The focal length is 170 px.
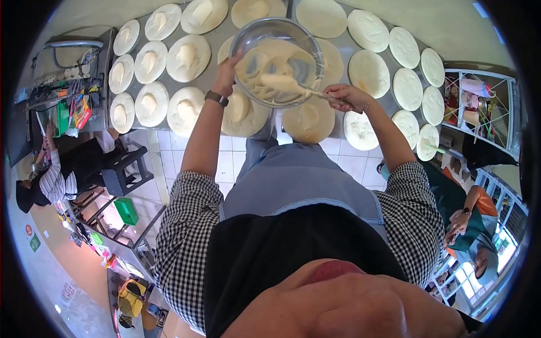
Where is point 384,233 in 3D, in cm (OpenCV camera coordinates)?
(15.2, 8.9, 18.0)

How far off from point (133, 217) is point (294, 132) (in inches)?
94.66

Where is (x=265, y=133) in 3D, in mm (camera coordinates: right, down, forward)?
(-16, -123, 632)

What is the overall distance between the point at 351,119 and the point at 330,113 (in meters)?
0.093

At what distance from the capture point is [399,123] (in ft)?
1.905

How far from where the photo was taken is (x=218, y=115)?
1.202 feet

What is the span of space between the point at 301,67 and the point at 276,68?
8.1cm

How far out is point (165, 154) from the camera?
1.442 m

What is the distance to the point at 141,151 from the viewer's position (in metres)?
1.391

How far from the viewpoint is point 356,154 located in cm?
137.0

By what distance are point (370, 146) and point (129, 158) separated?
80.41 inches

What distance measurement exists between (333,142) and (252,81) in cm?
107.6

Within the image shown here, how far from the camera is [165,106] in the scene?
586mm

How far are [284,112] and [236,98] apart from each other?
176 mm

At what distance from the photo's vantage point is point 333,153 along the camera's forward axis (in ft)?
4.539

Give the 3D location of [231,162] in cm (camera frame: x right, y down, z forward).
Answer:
(-32.1, -3.6, 141.0)

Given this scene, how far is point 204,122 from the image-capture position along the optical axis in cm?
35.1

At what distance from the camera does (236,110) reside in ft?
1.886
